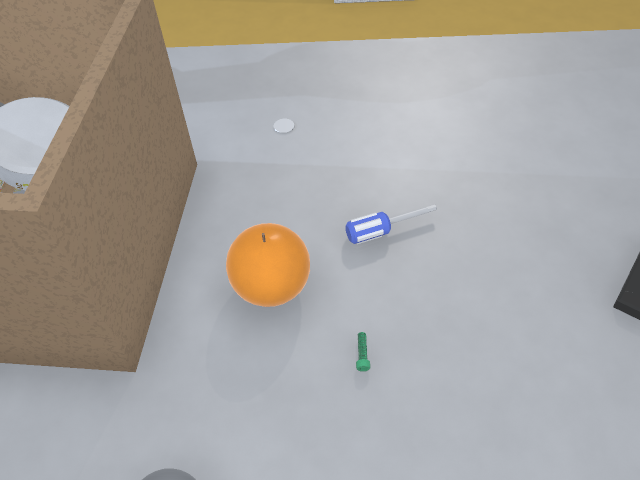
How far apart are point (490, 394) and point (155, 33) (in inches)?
17.09

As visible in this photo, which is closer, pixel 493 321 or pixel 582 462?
pixel 582 462

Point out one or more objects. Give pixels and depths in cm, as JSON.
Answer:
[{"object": "screwdriver", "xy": [377, 224], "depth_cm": 60.6}]

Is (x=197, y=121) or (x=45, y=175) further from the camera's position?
(x=197, y=121)

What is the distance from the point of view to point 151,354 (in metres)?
0.551

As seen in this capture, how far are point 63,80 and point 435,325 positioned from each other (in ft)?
1.422

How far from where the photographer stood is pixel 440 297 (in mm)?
578

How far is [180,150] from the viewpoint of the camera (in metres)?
0.635

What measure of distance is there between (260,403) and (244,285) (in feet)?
0.335

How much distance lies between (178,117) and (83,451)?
328 millimetres

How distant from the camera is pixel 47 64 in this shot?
587 mm

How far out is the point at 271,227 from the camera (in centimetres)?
55.0

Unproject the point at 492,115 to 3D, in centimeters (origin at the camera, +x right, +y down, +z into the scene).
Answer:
(20.9, -15.1, 73.5)

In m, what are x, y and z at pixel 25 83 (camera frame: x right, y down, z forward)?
(-0.295, -0.157, 0.608)

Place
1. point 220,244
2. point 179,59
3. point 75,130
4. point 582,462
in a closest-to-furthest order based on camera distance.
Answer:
point 75,130
point 582,462
point 220,244
point 179,59

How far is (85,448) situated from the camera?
50.0 cm

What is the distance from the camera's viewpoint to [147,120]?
0.538m

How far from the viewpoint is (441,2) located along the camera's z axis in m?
2.035
